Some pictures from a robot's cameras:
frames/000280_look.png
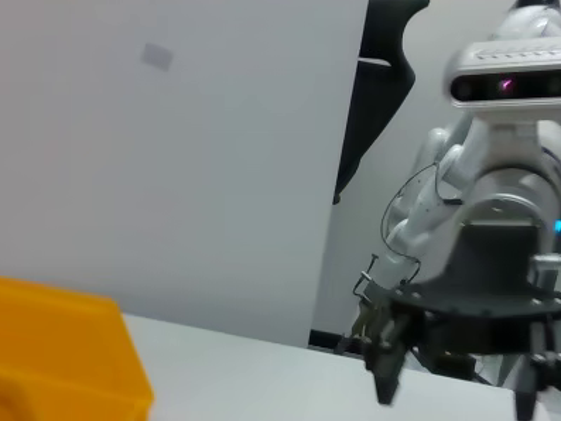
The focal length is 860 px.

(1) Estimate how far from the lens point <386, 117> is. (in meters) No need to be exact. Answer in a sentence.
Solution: The z-distance from the camera to point <386, 117> is 2.3 metres.
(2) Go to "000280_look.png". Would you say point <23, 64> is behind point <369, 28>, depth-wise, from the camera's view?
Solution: nope
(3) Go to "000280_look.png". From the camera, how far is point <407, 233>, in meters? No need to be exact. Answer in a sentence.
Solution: Measured from the camera, point <407, 233> is 2.0 metres away.
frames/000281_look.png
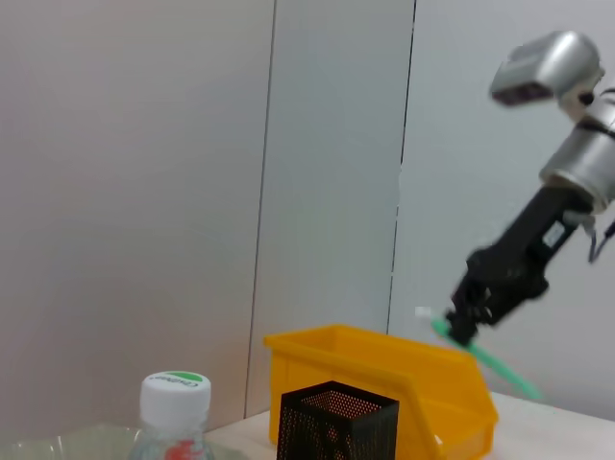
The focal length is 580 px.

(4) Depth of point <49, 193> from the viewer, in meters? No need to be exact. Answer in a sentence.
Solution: Point <49, 193> sits 0.5 metres from the camera.
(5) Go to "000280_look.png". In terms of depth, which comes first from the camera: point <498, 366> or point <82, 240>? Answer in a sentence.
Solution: Of point <498, 366> and point <82, 240>, the camera is closer to point <82, 240>.
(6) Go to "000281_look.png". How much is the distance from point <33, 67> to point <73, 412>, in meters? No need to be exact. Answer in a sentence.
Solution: Point <33, 67> and point <73, 412> sit about 0.3 metres from each other.
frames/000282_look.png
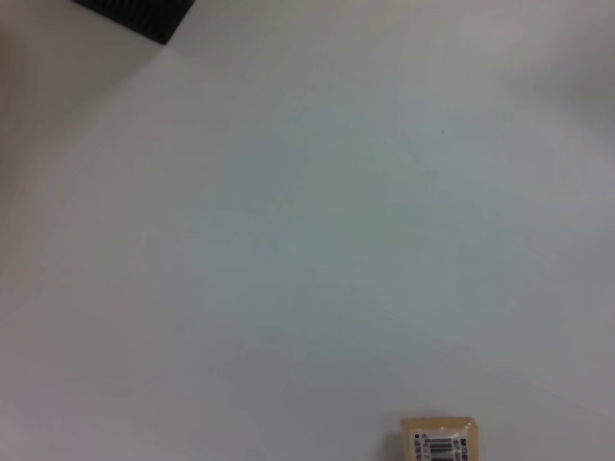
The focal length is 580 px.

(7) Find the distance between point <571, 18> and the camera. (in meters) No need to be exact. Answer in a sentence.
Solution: The distance between the lens and point <571, 18> is 0.2 metres.
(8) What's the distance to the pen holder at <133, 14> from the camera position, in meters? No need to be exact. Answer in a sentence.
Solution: The pen holder at <133, 14> is at a depth of 0.2 metres.
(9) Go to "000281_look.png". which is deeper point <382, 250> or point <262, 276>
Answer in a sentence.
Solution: Comparing point <262, 276> and point <382, 250>, the more distant object is point <382, 250>.
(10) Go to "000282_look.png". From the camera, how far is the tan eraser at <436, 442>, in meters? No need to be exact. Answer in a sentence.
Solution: The tan eraser at <436, 442> lies at roughly 0.2 metres from the camera.
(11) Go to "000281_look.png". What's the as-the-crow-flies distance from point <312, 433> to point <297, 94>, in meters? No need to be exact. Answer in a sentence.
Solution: In the real scene, point <312, 433> and point <297, 94> are separated by 0.4 metres, point to point.
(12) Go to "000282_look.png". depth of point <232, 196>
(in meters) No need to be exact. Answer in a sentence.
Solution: Point <232, 196> sits 0.2 metres from the camera.
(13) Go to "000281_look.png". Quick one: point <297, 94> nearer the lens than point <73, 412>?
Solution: nope
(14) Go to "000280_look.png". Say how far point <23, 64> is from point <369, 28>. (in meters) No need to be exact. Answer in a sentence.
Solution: The distance from point <23, 64> to point <369, 28> is 1.7 metres.
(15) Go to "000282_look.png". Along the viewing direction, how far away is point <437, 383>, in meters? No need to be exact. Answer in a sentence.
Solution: Point <437, 383> appears at a camera distance of 0.2 metres.
